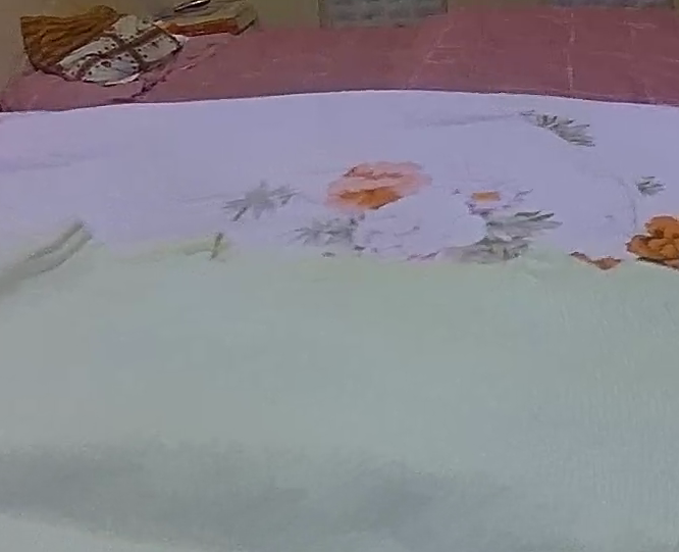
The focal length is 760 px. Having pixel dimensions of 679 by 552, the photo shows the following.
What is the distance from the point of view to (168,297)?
358 mm

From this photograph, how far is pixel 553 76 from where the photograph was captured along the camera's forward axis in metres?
1.412

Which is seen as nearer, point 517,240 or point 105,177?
point 517,240

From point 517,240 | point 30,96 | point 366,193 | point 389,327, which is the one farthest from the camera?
point 30,96

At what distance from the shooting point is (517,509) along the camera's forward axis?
0.706 ft

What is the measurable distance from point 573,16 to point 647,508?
188.9 centimetres

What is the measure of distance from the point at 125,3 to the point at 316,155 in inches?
85.19

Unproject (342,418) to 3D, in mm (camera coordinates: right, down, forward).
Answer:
(1, 51, 268)

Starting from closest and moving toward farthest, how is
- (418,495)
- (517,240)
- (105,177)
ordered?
(418,495) → (517,240) → (105,177)

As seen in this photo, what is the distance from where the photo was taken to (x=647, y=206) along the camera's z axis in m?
0.382

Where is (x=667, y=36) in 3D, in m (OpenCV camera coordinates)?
(0.777, -0.609, 1.663)

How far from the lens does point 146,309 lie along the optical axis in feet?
1.153

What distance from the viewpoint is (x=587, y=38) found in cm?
166.3

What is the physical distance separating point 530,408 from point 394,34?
1804 mm

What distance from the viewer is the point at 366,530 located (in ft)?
0.725

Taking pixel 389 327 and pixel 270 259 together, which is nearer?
pixel 389 327

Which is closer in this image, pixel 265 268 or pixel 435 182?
pixel 265 268

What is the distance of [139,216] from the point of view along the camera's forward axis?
17.16 inches

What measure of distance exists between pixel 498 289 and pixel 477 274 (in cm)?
1.5

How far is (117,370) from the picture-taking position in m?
0.313

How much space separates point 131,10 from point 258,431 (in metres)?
2.410

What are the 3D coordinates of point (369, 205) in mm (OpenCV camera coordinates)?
(16, -38, 410)

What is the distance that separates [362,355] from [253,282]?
82mm
